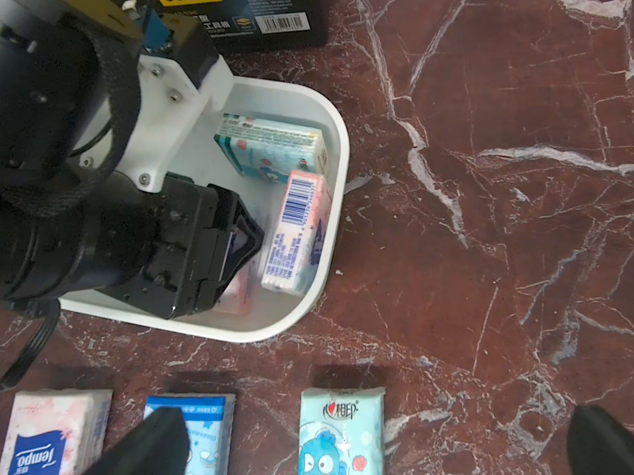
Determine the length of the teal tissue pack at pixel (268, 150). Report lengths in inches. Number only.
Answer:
3.1
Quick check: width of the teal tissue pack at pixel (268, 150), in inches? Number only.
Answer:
1.8
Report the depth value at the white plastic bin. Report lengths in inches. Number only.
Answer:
11.2
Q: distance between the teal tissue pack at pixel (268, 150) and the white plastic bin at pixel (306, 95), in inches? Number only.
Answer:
1.8
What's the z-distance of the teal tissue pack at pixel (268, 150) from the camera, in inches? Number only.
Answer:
11.3
